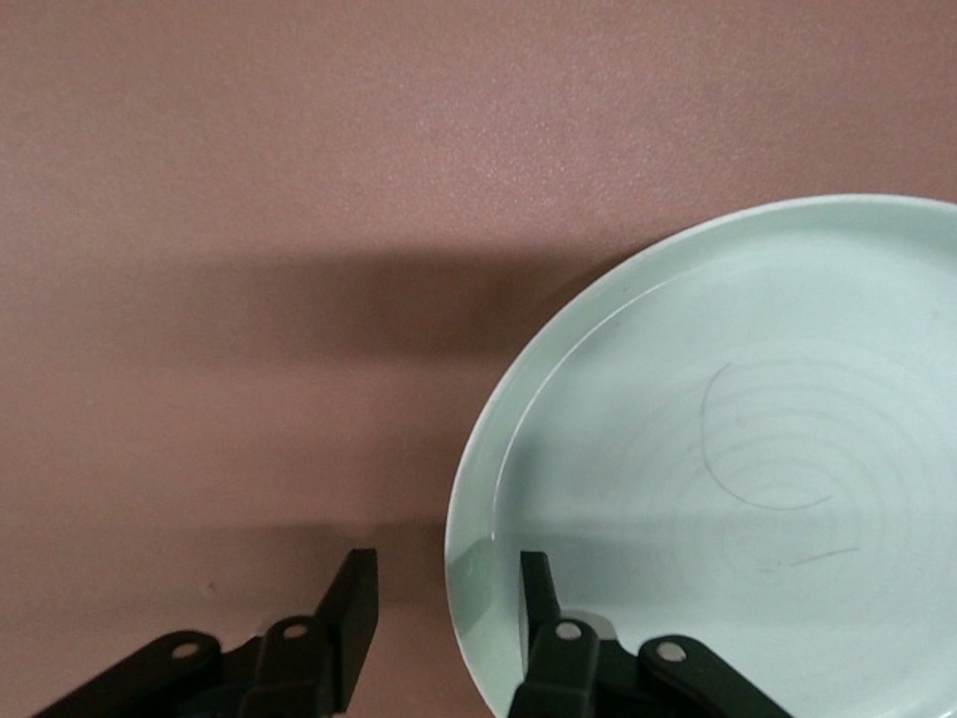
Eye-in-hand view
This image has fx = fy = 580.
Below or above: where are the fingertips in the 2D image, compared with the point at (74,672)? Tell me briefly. The fingertips appear above the point at (74,672) in the 2D image.
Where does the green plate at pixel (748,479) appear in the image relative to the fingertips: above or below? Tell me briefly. The green plate at pixel (748,479) appears above the fingertips in the image.
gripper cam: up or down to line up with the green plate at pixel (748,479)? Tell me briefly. Up, in the image.
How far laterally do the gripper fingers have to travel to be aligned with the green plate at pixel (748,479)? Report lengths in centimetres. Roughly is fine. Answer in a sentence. It's 8 centimeters right.
